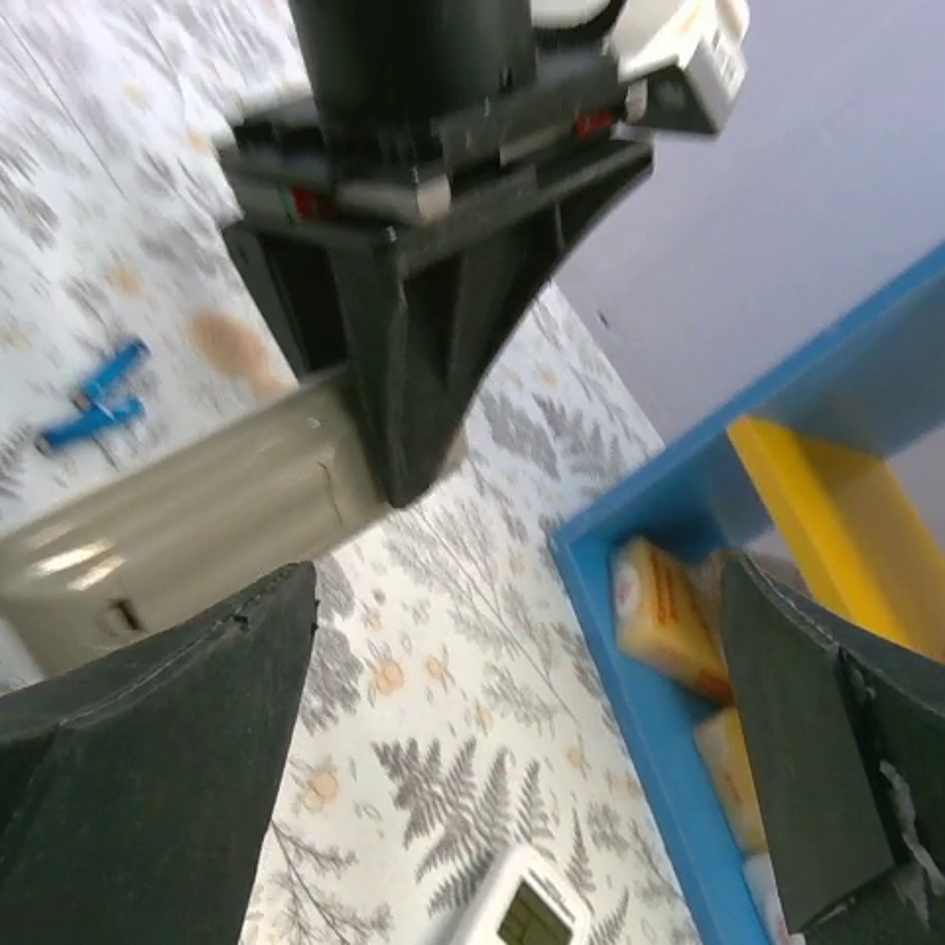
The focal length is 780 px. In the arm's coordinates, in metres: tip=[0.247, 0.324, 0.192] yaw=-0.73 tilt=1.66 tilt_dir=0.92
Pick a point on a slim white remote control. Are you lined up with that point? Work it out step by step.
Slim white remote control: pixel (526, 904)
Where the gripper would land, going straight down: (173, 851)
Gap right in the image ≈ 0.129 m
Gap up in the image ≈ 0.007 m (measured parallel to the ground, though from here the point appears below the landing spot)
Image right, in the arm's axes = (cos(yaw), sin(yaw)) = (cos(-0.73), sin(-0.73)) = (0.745, -0.667)
Image up, in the arm's axes = (-sin(yaw), cos(yaw)) = (0.667, 0.745)
Move = gap right × image right + gap up × image up = 0.129 × (0.745, -0.667) + 0.007 × (0.667, 0.745) = (0.101, -0.081) m
Target = tip + move = (0.247, 0.324) + (0.101, -0.081) = (0.348, 0.243) m
Distance to move = √(0.101² + (-0.081)²) = 0.129 m
Lined up (within 0.02 m)? 0.129 ≥ 0.02, so no
